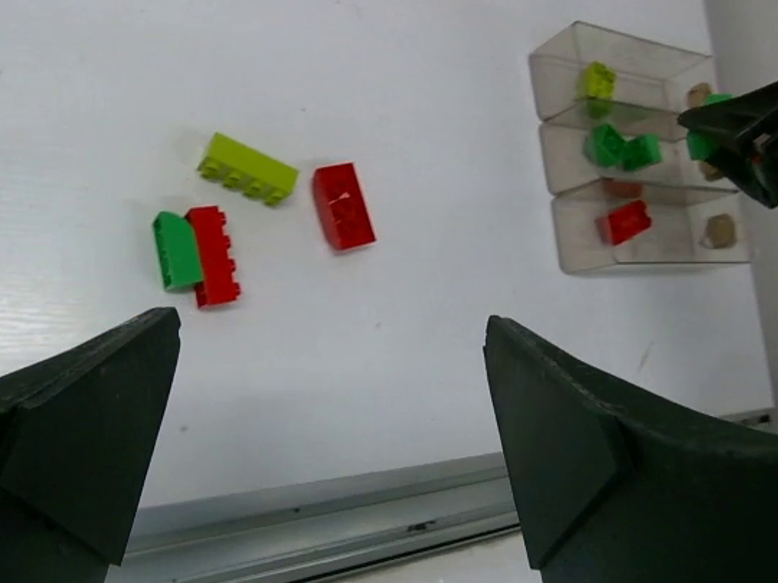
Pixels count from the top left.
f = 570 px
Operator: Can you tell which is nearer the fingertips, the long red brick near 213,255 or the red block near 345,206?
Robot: It's the long red brick.
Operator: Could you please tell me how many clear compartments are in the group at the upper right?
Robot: There are three clear compartments.
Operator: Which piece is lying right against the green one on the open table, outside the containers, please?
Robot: A red toy brick is lying right against the green one.
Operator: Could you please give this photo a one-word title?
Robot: Sorting
